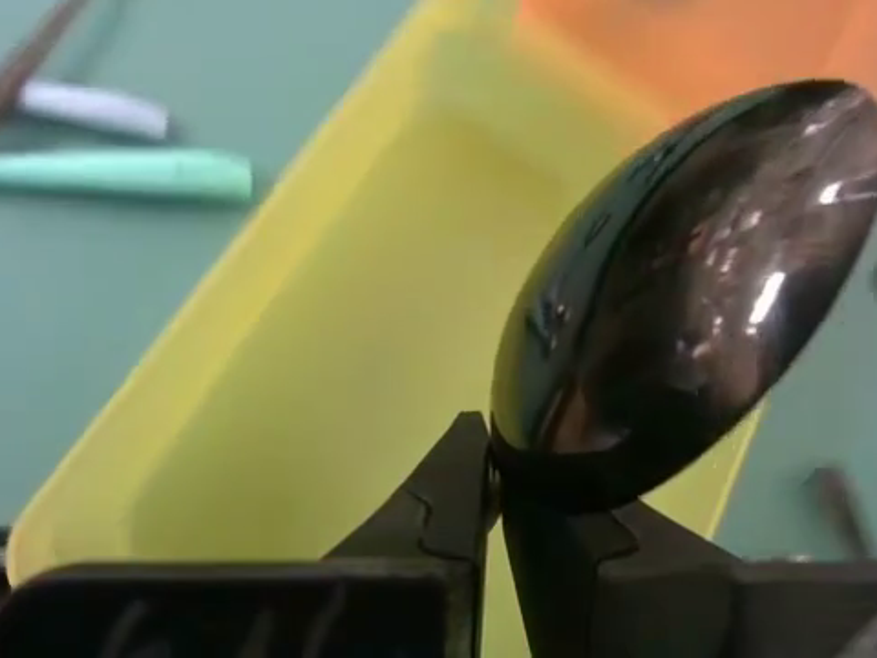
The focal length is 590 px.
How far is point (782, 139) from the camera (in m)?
0.06
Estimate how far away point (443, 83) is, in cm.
27.2
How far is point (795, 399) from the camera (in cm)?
29.4
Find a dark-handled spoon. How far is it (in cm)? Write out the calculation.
Location: (682, 291)
Endpoints: (510, 482), (858, 88)
Apparent span = √((858 − 510)² + (482 − 88)²) = 526 px
Physical span ≈ 6.2 cm
Depth = focal length × physical span / apparent span = 590 × 6.2 / 526 = 7.0 cm
